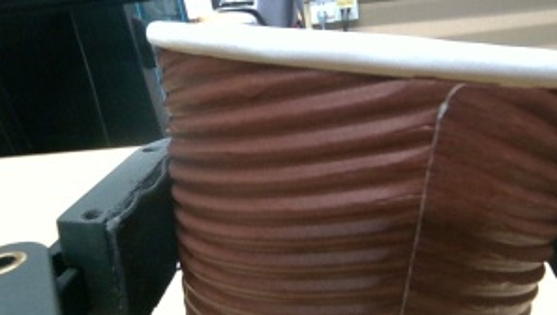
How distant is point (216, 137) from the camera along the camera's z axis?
0.064 metres

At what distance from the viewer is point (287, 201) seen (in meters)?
0.061

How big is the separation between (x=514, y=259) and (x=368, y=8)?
59.62 inches

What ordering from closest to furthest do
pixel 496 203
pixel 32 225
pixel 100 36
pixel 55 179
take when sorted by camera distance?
pixel 496 203
pixel 32 225
pixel 55 179
pixel 100 36

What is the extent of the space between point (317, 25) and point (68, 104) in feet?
3.026

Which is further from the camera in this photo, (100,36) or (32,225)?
(100,36)

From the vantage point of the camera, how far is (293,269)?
6.4 cm

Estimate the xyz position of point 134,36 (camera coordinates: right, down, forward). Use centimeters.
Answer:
(-50.6, -43.1, 148.4)

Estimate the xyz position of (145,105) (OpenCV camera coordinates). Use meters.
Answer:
(-0.492, -0.196, 1.579)

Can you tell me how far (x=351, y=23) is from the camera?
147.0 centimetres

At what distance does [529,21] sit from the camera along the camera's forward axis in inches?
53.02

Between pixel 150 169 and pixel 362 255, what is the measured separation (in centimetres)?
4.5

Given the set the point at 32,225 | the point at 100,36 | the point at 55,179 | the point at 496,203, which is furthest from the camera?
the point at 100,36

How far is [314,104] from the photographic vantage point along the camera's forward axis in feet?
0.182

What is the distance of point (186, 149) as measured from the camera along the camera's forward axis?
6.9cm

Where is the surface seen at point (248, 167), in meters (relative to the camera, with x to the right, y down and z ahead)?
(-0.004, 0.001, 0.062)

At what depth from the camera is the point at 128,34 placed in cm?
146.9

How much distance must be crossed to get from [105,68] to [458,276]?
1593 mm

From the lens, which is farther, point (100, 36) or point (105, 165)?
point (100, 36)

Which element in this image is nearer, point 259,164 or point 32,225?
point 259,164

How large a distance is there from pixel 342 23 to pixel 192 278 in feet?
4.929

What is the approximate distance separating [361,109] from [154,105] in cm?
162.6

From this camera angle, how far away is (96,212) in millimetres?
70
